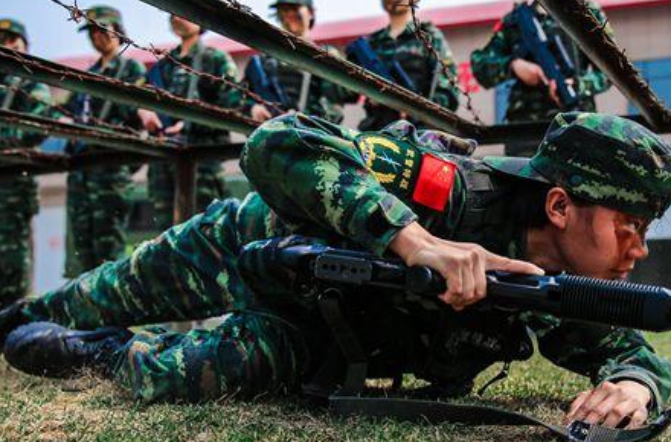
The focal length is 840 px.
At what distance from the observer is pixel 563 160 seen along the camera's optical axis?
2182 millimetres

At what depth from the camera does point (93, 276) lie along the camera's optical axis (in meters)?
3.19

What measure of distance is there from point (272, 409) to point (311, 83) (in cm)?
370

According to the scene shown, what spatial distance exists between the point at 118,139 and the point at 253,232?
202cm

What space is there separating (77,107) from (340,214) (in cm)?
498

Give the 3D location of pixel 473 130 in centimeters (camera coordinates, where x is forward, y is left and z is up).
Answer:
(414, -69, 45)

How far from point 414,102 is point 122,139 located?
169 centimetres

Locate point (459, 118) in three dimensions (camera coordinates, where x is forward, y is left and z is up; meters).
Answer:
(4.02, -0.60, 0.50)

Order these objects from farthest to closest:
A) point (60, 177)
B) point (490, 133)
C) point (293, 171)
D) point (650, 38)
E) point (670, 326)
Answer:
point (60, 177) > point (650, 38) > point (490, 133) > point (293, 171) > point (670, 326)

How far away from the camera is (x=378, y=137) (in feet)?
7.57

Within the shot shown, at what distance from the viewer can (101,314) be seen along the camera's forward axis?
3.15 metres

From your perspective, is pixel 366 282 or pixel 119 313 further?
pixel 119 313

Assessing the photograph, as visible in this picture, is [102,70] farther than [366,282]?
Yes

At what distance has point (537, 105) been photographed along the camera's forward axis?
4.92m

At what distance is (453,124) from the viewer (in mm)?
4008

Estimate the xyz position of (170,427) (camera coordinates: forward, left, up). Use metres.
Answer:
(2.05, 0.39, -0.49)

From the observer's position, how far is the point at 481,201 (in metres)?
2.32

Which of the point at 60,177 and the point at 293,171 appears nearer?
the point at 293,171

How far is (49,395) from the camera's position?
2.63m

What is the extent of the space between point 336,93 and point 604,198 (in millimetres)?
3751

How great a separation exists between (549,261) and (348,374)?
636 mm

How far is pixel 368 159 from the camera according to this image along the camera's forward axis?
223 cm

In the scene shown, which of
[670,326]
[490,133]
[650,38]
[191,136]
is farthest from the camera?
[650,38]
